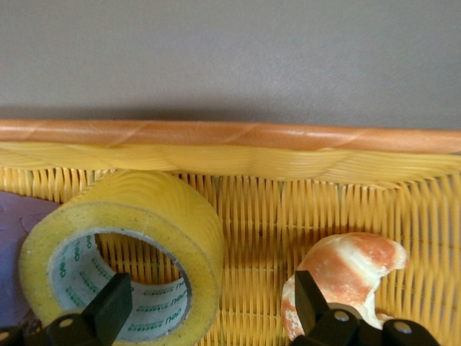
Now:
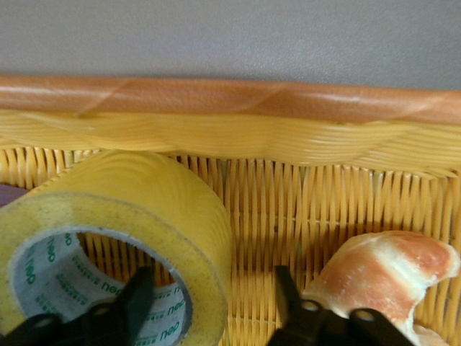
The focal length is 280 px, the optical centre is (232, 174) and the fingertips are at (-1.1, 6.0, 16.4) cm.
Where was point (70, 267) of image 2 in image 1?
[90, 266]
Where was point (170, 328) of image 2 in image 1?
[173, 314]
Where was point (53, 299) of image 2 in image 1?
[78, 291]
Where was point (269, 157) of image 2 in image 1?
[253, 174]
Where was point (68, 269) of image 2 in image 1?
[89, 268]
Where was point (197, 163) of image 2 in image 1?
[195, 179]
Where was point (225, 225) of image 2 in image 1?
[218, 229]
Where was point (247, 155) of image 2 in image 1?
[235, 172]
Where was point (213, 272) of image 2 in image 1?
[208, 262]
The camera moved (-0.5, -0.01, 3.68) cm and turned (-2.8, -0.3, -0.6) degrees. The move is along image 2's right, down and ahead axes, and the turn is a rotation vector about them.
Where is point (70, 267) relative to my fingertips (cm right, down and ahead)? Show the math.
Match in image 1: (90, 266)
Lens distortion: small
With the camera's turn undone = (90, 266) rotated by (2.8, 0.3, 0.6) degrees = (93, 249)
Shift in x = 93 − 70 = 23 px
Pixels from centre = 93 − 232 = -139 px
Depth = (focal length × move right − pixels from centre × move ahead) ÷ shift = (280 × (-0.5) − (-139) × 3.68) ÷ 23 = (-140 − (-511.52)) ÷ 23 = 371.52 ÷ 23 = 16.2 cm
Right of the camera = (x − centre x) × depth ÷ focal length = (70 − 232) × 16.2 ÷ 280 = -9.4 cm
Down from the camera = (y − centre y) × depth ÷ focal length = (267 − 174) × 16.2 ÷ 280 = 5.4 cm
Offset = (right, down, depth) − fingertips = (-9.4, 5.4, 16.2) − (-1.1, 6.0, 16.4) = (-8.3, -0.6, -0.2) cm
Would the fingertips close on that exact spot? no
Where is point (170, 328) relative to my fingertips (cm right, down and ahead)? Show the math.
Match in image 1: (173, 314)
Lens distortion: small
With the camera's turn undone = (173, 314) rotated by (2.8, 0.3, 0.6) degrees = (174, 297)
Shift in y = 297 − 328 = -31 px
Pixels from centre = 297 − 174 = 123 px
Depth = (focal length × move down − pixels from centre × move ahead) ÷ shift = (280 × (-0.01) − 123 × 3.68) ÷ (-31) = (-2.8 − 452.64) ÷ (-31) = -455.44 ÷ (-31) = 14.7 cm
Right of the camera = (x − centre x) × depth ÷ focal length = (170 − 232) × 14.7 ÷ 280 = -3.3 cm
Down from the camera = (y − centre y) × depth ÷ focal length = (328 − 174) × 14.7 ÷ 280 = 8.1 cm
Offset = (right, down, depth) − fingertips = (-3.3, 8.1, 14.7) − (-1.1, 6.0, 16.4) = (-2.2, 2.1, -1.7) cm
Would the fingertips close on that exact spot? no
